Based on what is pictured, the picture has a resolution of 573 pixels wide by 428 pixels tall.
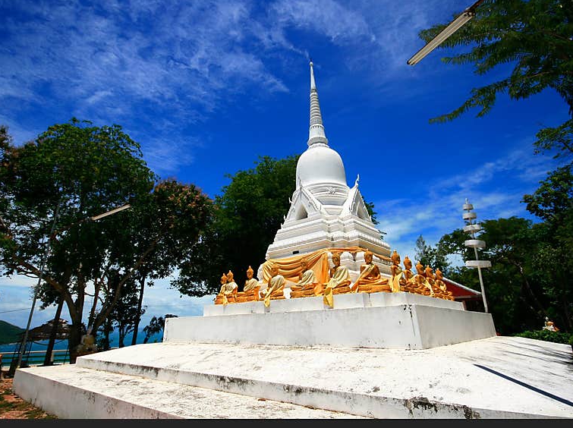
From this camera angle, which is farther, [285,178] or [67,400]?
[285,178]

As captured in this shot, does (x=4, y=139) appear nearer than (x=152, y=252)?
Yes

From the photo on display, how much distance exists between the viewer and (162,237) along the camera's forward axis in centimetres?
2003

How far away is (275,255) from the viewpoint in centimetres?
1260

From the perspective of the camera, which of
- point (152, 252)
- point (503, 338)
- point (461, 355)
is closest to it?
point (461, 355)

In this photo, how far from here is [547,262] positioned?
21048 millimetres

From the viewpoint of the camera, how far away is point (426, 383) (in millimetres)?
4153

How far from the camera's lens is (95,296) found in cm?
1804

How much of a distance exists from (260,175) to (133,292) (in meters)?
11.9

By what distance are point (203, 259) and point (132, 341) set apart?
695 centimetres

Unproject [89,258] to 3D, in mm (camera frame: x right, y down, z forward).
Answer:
(-9624, 2180, 15734)

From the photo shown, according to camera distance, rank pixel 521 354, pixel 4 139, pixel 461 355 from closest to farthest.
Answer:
pixel 461 355 → pixel 521 354 → pixel 4 139

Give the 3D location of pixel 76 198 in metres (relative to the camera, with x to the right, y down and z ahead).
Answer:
(-10.47, -0.76, 16.06)

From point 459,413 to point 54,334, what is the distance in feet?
62.3

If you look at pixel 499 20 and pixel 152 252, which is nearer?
pixel 499 20

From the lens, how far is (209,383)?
5.72m

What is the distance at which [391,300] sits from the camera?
685cm

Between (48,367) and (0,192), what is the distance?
33.5 ft

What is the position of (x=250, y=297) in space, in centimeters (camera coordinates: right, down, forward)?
(-107, 244, 954)

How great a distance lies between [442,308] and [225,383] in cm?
480

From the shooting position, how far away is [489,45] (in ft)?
22.9

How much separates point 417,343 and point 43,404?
24.6ft
